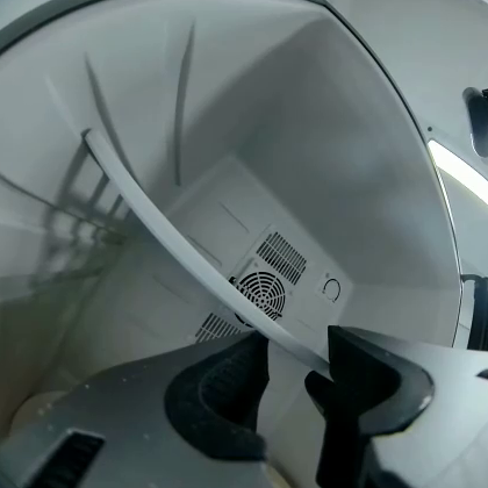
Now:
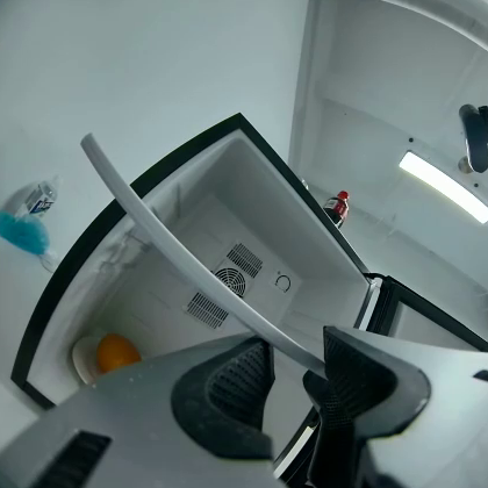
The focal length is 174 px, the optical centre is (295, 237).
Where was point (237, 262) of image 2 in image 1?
[272, 261]
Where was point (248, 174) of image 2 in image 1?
[307, 127]
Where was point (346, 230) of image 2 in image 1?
hidden
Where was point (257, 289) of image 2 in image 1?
[298, 301]
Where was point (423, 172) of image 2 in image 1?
[446, 162]
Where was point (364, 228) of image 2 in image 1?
hidden
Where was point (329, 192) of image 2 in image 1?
hidden
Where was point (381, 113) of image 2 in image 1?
hidden
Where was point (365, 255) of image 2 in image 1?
hidden
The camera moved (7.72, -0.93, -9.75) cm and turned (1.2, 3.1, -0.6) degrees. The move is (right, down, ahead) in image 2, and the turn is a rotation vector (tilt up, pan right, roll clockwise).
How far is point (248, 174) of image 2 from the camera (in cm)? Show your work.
In image 1: (307, 127)
Lens distortion: too large to triangulate
Depth by eye ≈ 25.6 cm
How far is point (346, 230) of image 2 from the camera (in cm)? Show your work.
In image 1: hidden, so can't triangulate
Depth by eye ≈ 279.6 cm
